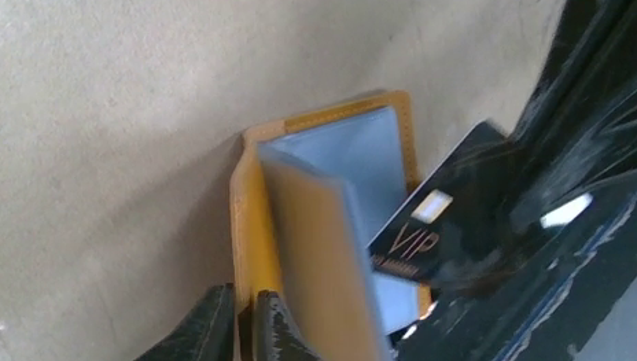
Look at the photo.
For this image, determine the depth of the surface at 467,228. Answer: 18.2 centimetres
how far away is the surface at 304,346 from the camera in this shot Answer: 10.2 centimetres
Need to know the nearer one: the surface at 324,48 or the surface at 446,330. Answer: the surface at 324,48
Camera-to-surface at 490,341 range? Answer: 30.8 centimetres
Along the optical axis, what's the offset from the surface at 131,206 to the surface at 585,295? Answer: 15.7 centimetres
